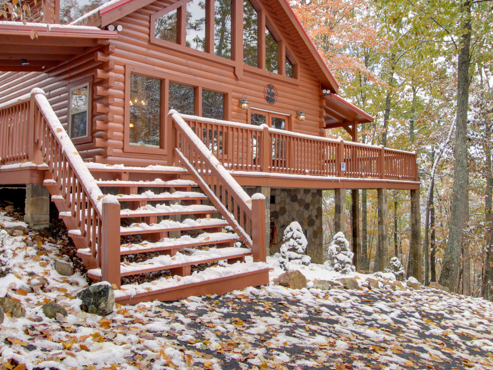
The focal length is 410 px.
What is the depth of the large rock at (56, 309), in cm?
387.7
